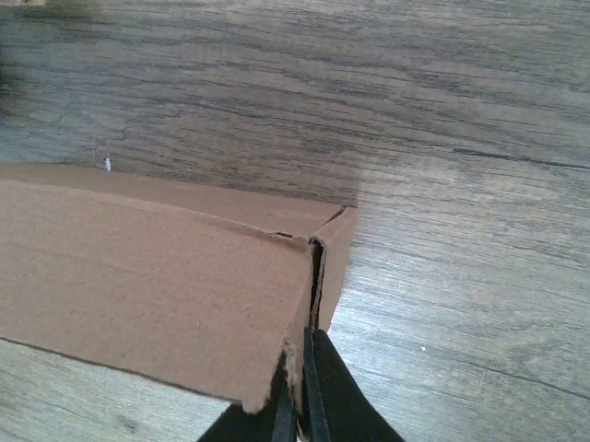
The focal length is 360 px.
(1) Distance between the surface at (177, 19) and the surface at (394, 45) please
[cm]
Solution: 11.1 centimetres
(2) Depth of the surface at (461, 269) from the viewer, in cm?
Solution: 17.4 centimetres
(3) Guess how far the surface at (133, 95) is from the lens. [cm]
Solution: 19.9 centimetres
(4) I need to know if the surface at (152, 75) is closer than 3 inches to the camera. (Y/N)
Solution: N
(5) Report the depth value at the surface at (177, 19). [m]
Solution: 0.185 metres
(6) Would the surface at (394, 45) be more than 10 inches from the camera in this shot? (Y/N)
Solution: N
